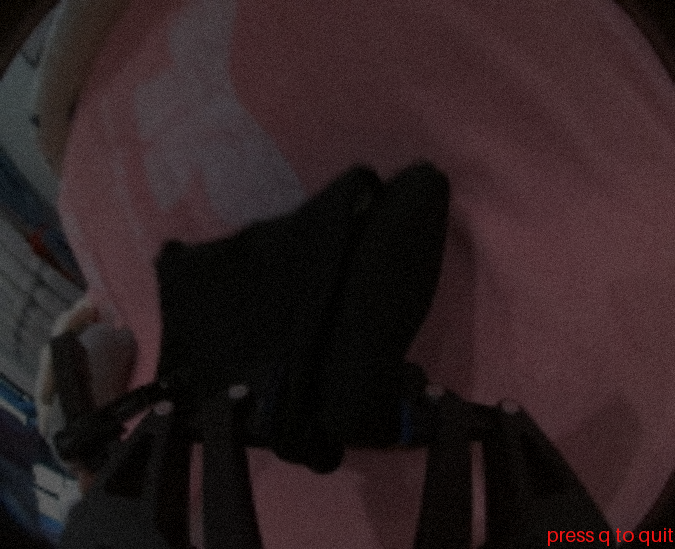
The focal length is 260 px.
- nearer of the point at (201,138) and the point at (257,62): The point at (257,62)
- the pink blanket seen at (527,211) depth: 137 mm
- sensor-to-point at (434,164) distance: 156 mm
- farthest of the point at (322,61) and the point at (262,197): The point at (262,197)
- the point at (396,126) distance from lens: 153 mm
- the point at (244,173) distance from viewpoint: 209 mm
